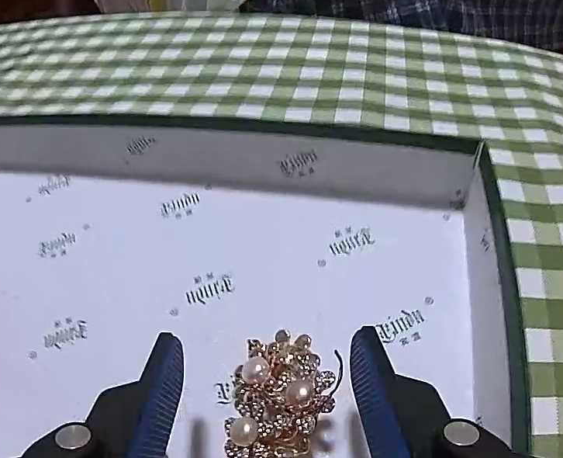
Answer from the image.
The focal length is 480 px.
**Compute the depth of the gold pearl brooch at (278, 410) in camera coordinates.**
13.3cm.

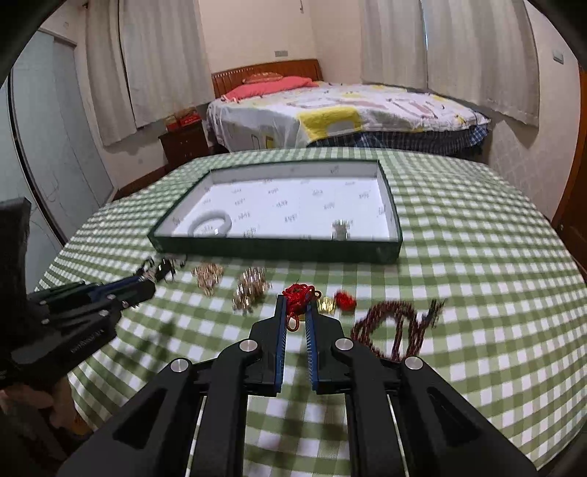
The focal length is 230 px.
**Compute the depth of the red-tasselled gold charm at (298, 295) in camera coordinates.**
12.5cm.

